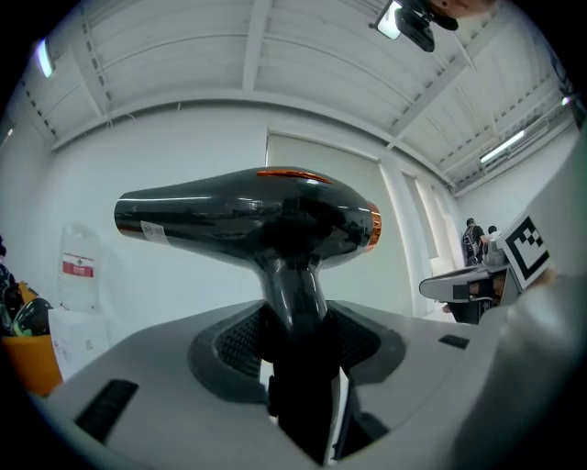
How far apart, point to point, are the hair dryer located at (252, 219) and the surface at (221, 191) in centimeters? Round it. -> 3 centimetres
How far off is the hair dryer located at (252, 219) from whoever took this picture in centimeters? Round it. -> 9 centimetres
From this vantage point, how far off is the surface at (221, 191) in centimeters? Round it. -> 9 centimetres
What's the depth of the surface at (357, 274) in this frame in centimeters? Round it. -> 102 centimetres
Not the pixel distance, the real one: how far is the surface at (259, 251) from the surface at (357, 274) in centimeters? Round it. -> 110 centimetres
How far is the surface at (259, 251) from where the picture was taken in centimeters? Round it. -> 10 centimetres
